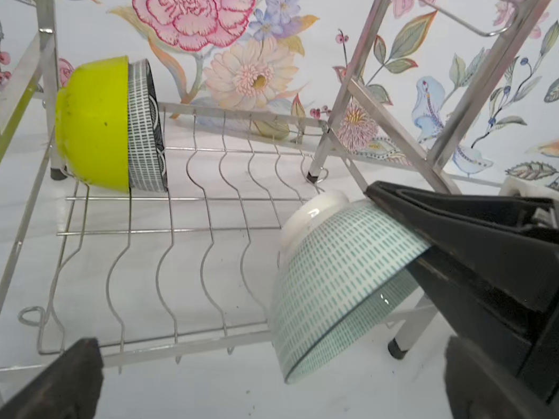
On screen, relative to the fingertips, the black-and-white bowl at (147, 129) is higher.
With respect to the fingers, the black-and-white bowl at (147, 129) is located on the left.
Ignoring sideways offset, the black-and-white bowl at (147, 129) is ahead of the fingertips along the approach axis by 19.3 cm.
